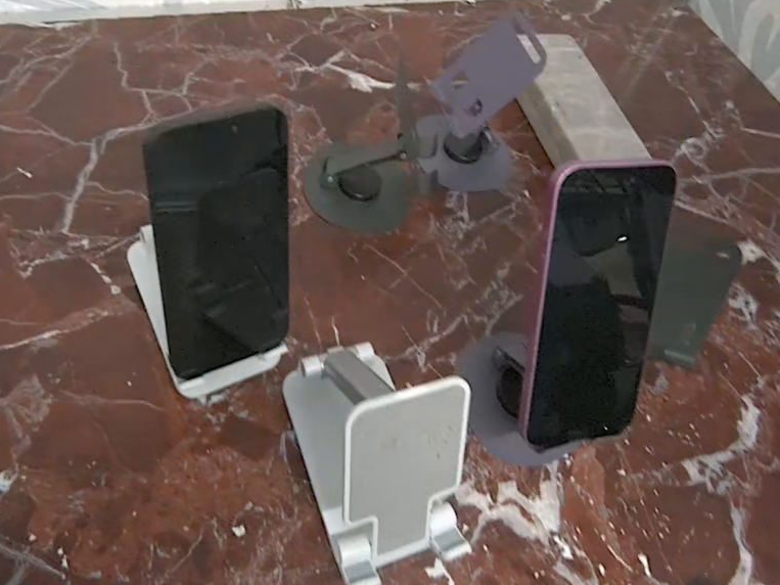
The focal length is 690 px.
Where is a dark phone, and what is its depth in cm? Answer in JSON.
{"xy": [217, 163], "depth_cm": 32.7}
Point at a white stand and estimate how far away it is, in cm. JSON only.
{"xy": [380, 440], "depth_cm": 31.8}
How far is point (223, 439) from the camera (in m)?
0.387
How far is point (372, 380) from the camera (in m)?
0.367
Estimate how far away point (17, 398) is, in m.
0.379
